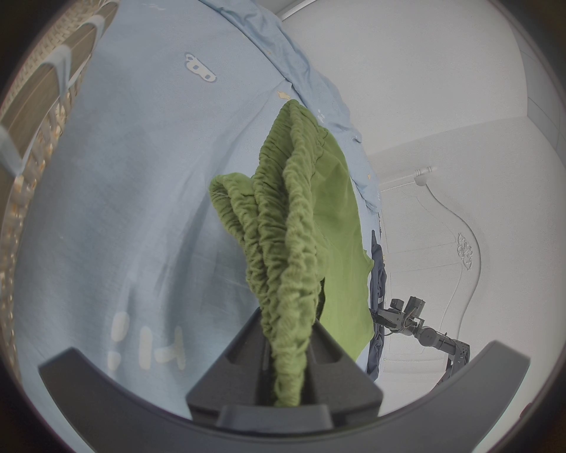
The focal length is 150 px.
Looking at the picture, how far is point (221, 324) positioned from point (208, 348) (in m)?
0.020

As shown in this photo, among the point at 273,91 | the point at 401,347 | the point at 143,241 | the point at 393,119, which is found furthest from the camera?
the point at 393,119

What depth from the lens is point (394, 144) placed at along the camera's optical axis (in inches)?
50.92

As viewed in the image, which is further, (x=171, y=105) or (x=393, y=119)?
(x=393, y=119)

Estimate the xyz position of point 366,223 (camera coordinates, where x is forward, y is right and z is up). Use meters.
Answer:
(0.607, 0.358, 0.014)

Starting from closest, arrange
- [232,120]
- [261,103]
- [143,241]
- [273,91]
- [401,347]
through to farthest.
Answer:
1. [143,241]
2. [232,120]
3. [261,103]
4. [273,91]
5. [401,347]

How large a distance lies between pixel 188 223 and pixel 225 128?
103 millimetres

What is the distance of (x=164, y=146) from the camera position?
0.274 ft

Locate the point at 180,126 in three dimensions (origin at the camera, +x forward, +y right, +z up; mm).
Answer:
(94, -82, 80)

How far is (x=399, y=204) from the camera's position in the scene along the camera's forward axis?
3.224 ft

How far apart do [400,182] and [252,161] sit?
4.497 feet

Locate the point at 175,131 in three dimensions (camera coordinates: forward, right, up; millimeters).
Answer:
(91, -83, 73)

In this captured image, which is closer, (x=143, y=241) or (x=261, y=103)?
(x=143, y=241)

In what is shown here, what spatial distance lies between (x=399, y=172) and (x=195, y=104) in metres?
1.516

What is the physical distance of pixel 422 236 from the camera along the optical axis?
785 millimetres

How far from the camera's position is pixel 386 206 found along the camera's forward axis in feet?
3.471

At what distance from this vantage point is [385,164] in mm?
1302

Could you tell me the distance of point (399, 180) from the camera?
1056mm

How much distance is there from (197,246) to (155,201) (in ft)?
0.130

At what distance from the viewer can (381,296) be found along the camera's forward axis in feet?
1.954

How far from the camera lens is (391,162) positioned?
1.264 metres

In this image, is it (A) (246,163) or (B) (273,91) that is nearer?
(A) (246,163)

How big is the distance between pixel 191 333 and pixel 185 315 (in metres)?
0.013
